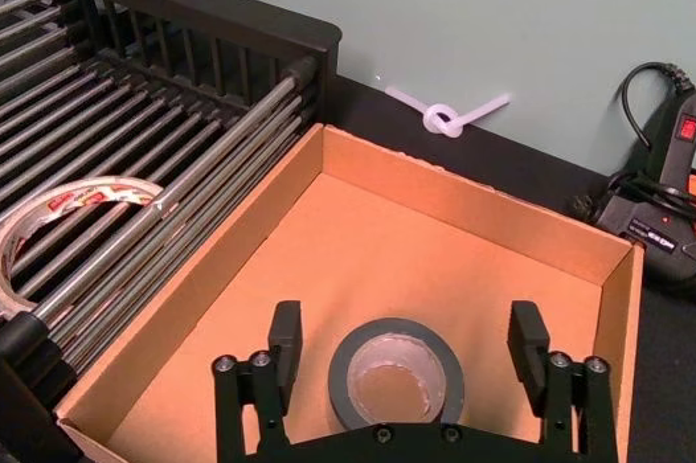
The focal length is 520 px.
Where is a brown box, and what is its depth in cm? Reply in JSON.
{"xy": [356, 229], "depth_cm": 31.4}
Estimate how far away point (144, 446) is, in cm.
21.7
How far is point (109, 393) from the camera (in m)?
0.21
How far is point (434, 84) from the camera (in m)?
0.40
